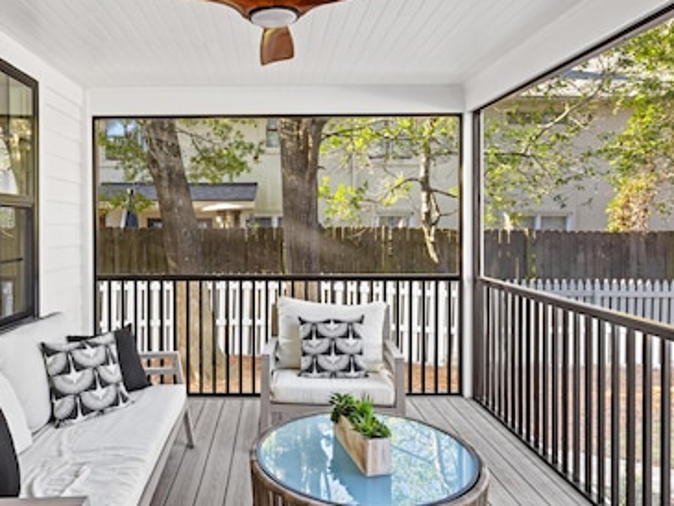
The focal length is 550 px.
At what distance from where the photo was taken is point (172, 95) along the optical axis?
4497 millimetres

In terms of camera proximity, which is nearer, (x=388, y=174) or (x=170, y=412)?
(x=170, y=412)

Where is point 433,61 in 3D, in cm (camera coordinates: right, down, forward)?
(67, -138, 400)

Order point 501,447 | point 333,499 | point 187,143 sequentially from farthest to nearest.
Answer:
point 187,143
point 501,447
point 333,499

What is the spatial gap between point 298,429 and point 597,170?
353 centimetres

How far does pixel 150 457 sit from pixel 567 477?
2332mm

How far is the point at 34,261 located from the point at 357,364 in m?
2.31

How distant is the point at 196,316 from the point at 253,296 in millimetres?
534

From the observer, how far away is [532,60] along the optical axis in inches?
139

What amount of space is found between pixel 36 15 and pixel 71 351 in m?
1.85

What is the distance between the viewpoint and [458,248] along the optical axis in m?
4.94

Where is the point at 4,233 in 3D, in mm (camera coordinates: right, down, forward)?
(-2058, -120, 3232)

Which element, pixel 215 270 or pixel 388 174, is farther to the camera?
pixel 388 174

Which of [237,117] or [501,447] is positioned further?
[237,117]

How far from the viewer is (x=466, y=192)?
4.77 meters

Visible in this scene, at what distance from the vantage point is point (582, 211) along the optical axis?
16.1ft

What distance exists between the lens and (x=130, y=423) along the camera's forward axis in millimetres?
2724

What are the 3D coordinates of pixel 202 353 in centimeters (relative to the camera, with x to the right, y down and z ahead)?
(-119, 87, 478)

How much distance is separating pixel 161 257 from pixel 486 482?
3557mm

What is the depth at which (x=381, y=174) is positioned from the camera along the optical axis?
19.1 ft

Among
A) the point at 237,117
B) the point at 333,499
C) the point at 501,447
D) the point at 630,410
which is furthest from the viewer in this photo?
the point at 237,117

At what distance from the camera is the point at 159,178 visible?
17.6 ft

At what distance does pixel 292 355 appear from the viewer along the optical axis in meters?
3.97
